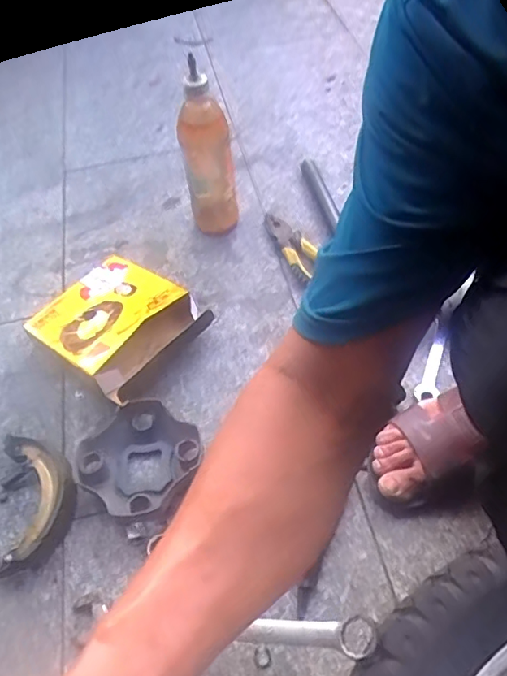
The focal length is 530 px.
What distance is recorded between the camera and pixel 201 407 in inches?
23.91

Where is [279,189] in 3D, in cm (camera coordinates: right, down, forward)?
(3.9, -22.2, 79.7)

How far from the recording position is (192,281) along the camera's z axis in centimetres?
70.8

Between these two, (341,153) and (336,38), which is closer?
(341,153)

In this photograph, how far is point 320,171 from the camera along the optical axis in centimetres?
81.9

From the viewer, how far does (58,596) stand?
502mm

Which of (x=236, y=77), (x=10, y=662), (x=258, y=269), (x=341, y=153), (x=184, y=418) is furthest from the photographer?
(x=236, y=77)

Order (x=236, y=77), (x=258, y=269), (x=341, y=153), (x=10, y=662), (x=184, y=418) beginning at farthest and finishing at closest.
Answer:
(x=236, y=77), (x=341, y=153), (x=258, y=269), (x=184, y=418), (x=10, y=662)

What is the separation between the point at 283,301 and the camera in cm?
68.7

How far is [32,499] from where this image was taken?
1.854ft

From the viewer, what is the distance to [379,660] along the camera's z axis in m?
0.397

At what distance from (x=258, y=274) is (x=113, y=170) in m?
0.324

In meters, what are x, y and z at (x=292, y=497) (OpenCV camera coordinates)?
(0.020, 0.084, 0.280)

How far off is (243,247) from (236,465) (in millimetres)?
491

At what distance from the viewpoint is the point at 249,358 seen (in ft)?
2.104

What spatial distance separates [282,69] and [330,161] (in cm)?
26.4

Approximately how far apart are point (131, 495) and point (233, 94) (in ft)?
2.214

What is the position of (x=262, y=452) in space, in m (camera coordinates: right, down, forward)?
(0.005, 0.062, 0.289)

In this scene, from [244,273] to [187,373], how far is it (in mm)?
166

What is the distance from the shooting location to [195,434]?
556 mm

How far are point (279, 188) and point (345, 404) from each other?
0.565 meters

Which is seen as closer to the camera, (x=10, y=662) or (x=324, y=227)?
(x=10, y=662)
